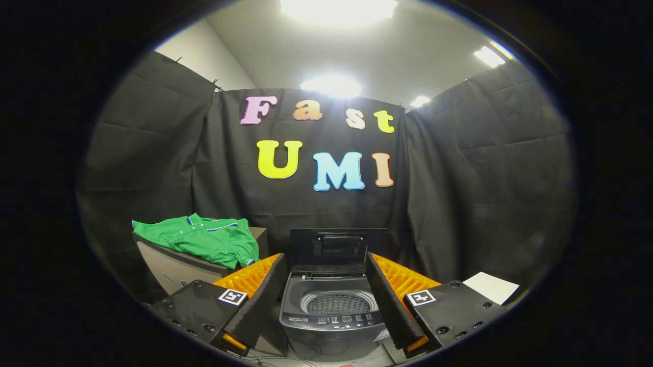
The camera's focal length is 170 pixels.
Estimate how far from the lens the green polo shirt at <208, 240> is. 316 millimetres
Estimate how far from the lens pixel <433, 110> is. 1032 millimetres
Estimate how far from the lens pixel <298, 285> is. 529 millimetres
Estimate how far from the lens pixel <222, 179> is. 970 millimetres
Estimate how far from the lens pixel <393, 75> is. 2075 millimetres
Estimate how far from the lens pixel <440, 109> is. 956 millimetres
